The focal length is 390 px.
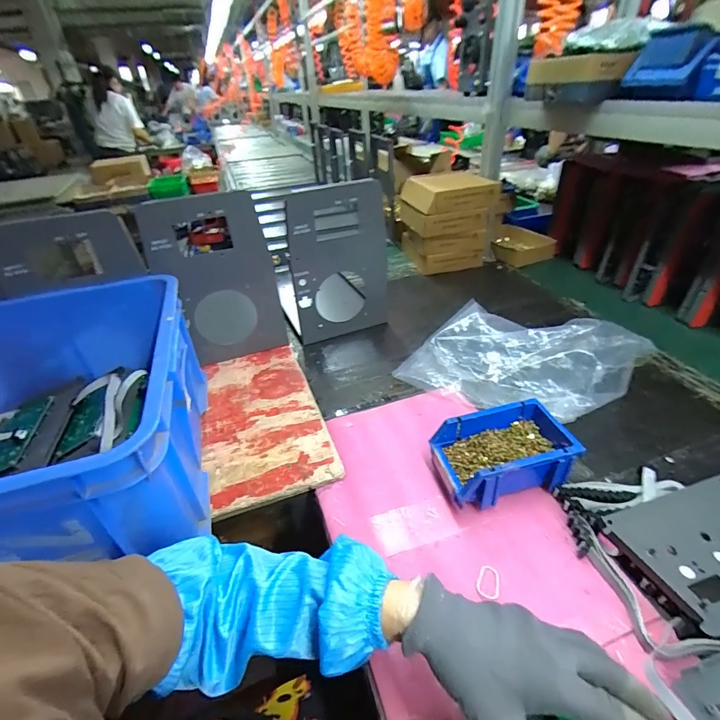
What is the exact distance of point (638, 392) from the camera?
2.126 feet

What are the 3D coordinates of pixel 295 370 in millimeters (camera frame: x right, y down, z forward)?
(-122, 19, 743)

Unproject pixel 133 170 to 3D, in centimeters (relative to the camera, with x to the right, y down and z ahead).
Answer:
(-127.2, -106.6, 219.5)

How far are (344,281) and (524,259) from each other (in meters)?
0.57

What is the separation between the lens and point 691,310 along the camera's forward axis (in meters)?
0.81

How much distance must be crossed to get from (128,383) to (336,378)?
339 mm

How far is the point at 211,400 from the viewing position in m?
0.69

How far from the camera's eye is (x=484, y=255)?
1131mm

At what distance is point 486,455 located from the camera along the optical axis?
51.2 cm

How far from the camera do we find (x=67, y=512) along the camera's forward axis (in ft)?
1.10

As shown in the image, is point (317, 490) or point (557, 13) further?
point (557, 13)

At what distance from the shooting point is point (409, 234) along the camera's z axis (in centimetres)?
124.1

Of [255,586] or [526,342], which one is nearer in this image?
[255,586]

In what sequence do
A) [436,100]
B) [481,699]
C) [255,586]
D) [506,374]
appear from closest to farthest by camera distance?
[481,699], [255,586], [506,374], [436,100]

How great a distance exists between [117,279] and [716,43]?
0.99 m

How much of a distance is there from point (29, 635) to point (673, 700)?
463mm

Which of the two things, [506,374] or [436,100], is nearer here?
[506,374]

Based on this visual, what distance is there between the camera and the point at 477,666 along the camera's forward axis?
0.883 feet

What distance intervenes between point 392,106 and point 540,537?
1641 millimetres

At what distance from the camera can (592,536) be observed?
0.44 m

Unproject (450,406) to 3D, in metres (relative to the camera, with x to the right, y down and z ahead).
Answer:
(0.149, 0.077, 0.645)

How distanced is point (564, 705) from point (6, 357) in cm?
82.5

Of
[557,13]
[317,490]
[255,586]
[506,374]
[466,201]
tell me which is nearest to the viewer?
[255,586]
